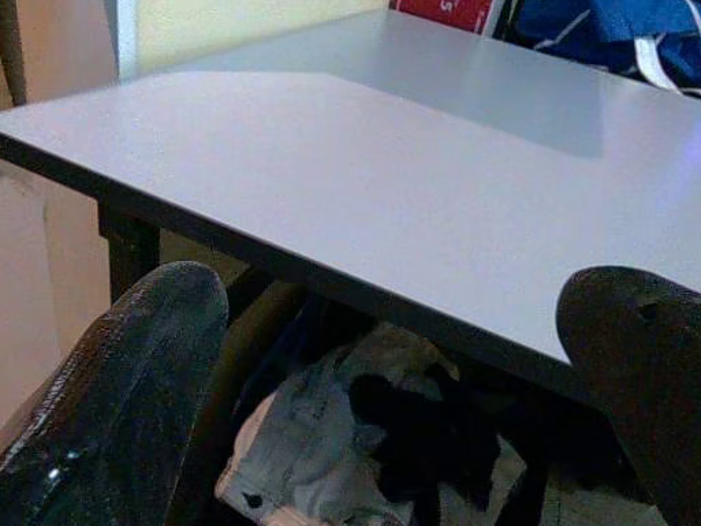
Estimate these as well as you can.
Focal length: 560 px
I want to know how far the spot at column 219, row 470 is from the camera.
a. 32.9 centimetres
b. 66.9 centimetres

b. 66.9 centimetres

How far does the spot at column 476, row 197 lie from the point of view of this shot?
a. 16.8 centimetres
b. 35.6 centimetres

b. 35.6 centimetres

How much more depth does the spot at column 457, row 211 have than the spot at column 112, row 451?
a. 6.1 centimetres
b. 12.9 centimetres
c. 27.3 centimetres
d. 2.9 centimetres

c. 27.3 centimetres

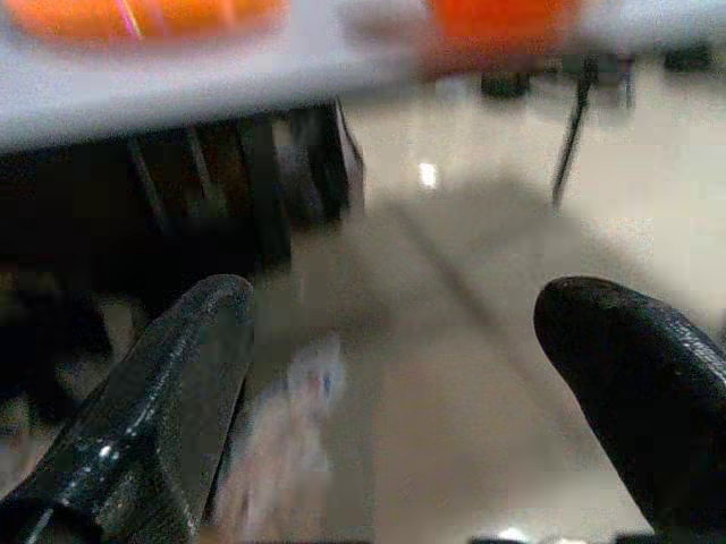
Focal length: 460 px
I want to know how far the spot at column 545, row 473 is from the camera.
a. 84.9 centimetres
b. 34.2 centimetres
c. 133.8 centimetres
d. 53.9 centimetres

a. 84.9 centimetres

How far does the spot at column 355, row 416 lie from the point of view of this shot?
a. 363.9 centimetres
b. 720.0 centimetres
c. 93.0 centimetres
d. 183.9 centimetres

c. 93.0 centimetres

How much more depth does the spot at column 332, row 396 have than the spot at column 234, row 472?
a. 10.9 centimetres
b. 15.7 centimetres

b. 15.7 centimetres

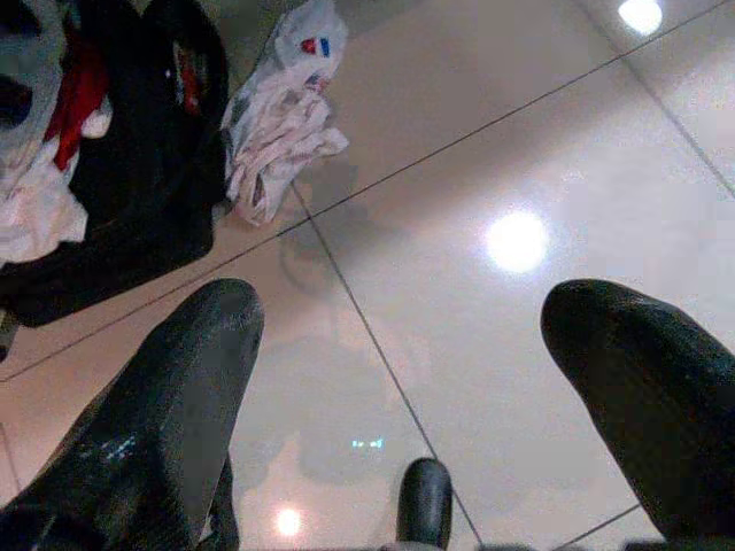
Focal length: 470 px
I want to know how far the spot at column 76, row 148 is from the camera.
a. 131.5 centimetres
b. 59.1 centimetres
c. 88.2 centimetres

b. 59.1 centimetres

How far does the spot at column 303, row 343 lie from the point of view of this shot?
a. 70.3 centimetres
b. 40.6 centimetres
c. 23.4 centimetres

a. 70.3 centimetres

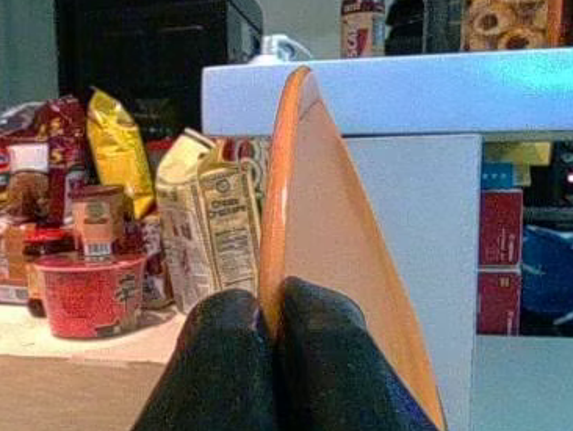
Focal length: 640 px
I want to know how far the spot at column 91, row 273 is from the camera.
a. 41.5 centimetres
b. 14.6 centimetres
c. 70.2 centimetres
d. 24.6 centimetres

c. 70.2 centimetres

How far does the spot at column 464, row 176 lie from the point of view of this shot?
a. 64.6 centimetres
b. 15.4 centimetres
c. 31.5 centimetres

c. 31.5 centimetres

